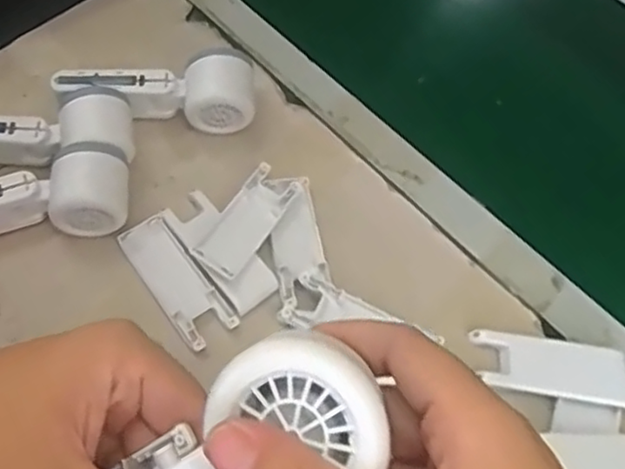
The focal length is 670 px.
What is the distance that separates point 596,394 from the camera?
0.508m

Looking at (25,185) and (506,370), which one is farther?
(506,370)

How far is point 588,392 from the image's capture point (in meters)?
0.508

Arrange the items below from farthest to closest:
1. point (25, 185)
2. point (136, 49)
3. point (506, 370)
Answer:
point (136, 49), point (506, 370), point (25, 185)

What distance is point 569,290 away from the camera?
21.72 inches

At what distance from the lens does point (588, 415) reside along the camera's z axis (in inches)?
19.90

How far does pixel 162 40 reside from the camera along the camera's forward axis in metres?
0.602

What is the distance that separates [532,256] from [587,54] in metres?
0.609

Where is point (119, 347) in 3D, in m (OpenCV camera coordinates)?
(-0.075, 0.043, 0.255)

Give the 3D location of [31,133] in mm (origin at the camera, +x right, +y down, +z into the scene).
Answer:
(-217, -78, 481)

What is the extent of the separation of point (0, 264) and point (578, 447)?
416 millimetres

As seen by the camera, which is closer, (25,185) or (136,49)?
(25,185)

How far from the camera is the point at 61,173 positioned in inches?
18.36

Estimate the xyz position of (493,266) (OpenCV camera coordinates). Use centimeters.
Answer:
(13.3, 2.0, 55.0)

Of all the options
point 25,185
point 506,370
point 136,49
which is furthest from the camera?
point 136,49

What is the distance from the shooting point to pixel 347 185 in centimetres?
56.4

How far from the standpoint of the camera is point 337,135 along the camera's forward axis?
58.0 centimetres

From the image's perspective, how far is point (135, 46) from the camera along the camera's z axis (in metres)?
0.596

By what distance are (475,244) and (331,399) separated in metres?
0.360

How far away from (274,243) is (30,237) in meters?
0.188

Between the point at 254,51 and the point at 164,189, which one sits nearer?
the point at 164,189

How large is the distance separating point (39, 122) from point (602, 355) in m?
0.440
